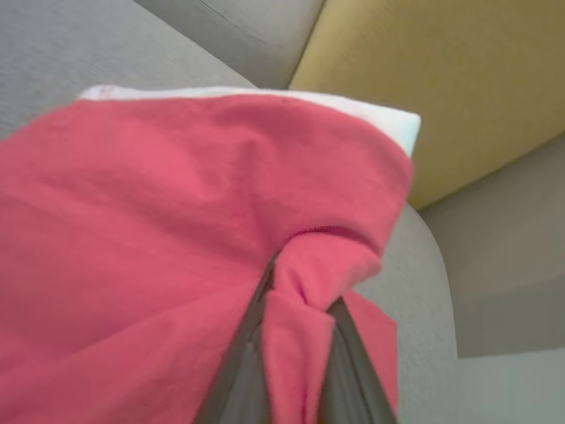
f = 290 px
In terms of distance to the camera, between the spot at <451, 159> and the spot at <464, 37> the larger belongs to the spot at <451, 159>.
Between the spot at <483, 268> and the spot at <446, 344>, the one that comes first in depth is the spot at <446, 344>.
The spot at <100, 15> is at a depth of 0.249m.
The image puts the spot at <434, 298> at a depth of 0.341m.
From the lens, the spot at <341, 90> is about 0.387m away.
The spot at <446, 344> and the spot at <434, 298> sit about 0.053m from each other.
